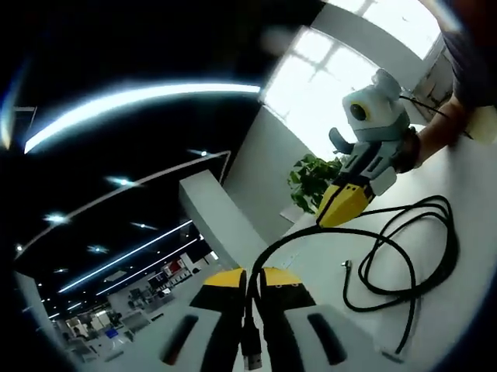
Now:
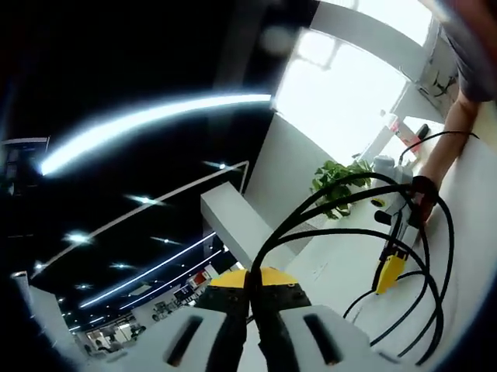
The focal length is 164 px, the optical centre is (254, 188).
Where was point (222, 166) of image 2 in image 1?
[204, 153]
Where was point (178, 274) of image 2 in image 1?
[153, 261]
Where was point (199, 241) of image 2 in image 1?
[176, 228]
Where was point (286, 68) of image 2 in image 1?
[280, 63]
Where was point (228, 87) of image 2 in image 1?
[219, 74]
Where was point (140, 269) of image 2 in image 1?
[116, 254]
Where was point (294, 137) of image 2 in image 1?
[279, 131]
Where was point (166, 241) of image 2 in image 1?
[142, 226]
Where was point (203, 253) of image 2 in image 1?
[179, 240]
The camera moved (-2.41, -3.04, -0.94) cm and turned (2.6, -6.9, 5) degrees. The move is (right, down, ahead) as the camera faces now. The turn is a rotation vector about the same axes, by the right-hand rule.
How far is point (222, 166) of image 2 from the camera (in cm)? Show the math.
Same point in image 1: (204, 153)
Lens distortion: small
Corrected for the turn = (204, 153) rotated by (-2.6, 6.9, -5) degrees = (223, 165)
Parallax in x = 223 − 222 = 1 px, too small to triangulate
Estimated depth ≈ 323.9 cm
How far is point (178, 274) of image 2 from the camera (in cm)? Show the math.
Same point in image 1: (153, 261)
Lens distortion: too large to triangulate
Estimated depth ≈ 447.4 cm
